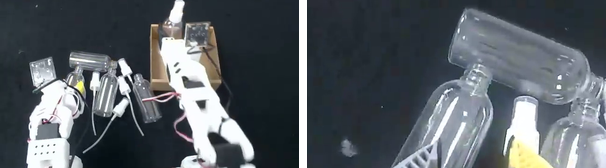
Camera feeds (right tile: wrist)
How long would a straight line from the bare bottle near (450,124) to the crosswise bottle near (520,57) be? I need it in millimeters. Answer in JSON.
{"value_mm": 65}

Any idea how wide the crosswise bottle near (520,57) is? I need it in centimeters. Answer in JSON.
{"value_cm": 3.9}

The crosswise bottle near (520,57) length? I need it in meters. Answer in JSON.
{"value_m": 0.094}

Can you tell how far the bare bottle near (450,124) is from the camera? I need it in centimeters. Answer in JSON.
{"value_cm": 15.9}

